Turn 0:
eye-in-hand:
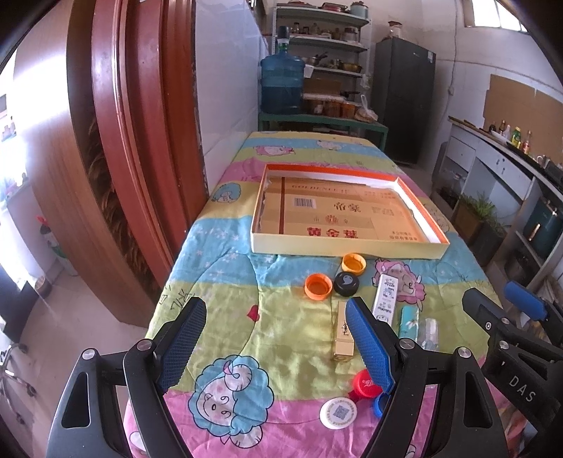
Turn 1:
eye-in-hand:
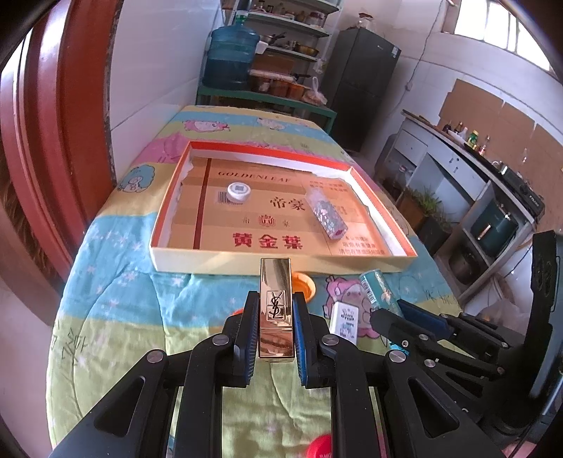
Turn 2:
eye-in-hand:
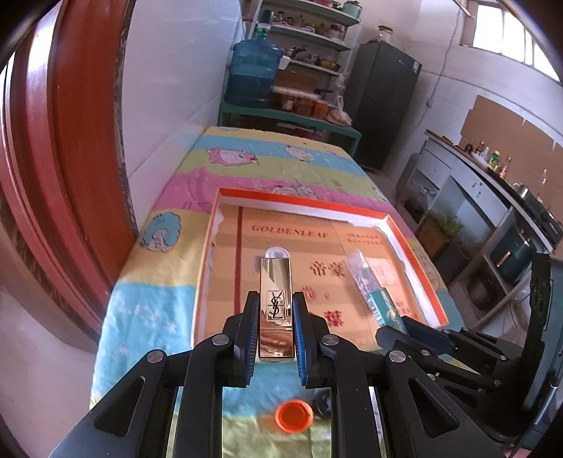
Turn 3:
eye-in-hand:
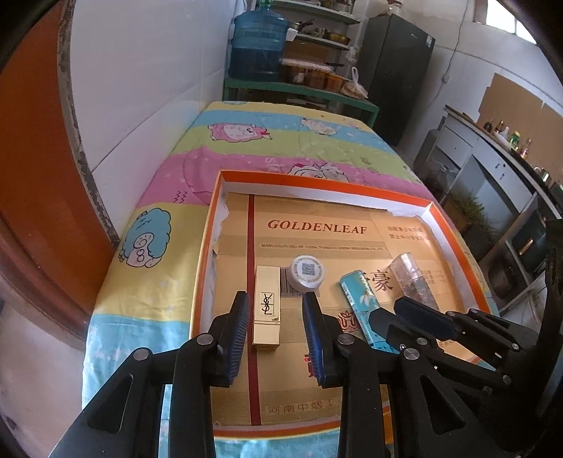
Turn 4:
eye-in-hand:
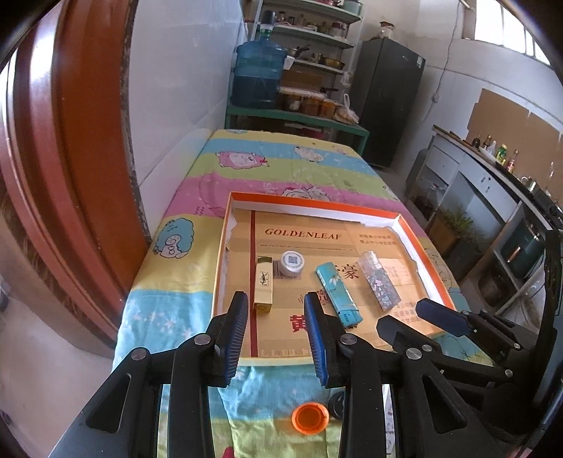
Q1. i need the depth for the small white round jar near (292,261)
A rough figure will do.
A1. 25 cm

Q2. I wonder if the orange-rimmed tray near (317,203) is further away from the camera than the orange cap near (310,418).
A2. yep

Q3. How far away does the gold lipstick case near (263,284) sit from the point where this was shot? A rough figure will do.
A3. 21 cm

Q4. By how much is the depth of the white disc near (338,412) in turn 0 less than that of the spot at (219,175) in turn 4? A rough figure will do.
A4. 26 cm

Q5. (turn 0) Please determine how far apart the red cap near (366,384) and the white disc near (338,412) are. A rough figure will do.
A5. 4 cm

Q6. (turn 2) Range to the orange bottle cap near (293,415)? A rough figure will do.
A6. 14 cm

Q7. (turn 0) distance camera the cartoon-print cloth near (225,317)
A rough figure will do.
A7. 21 cm

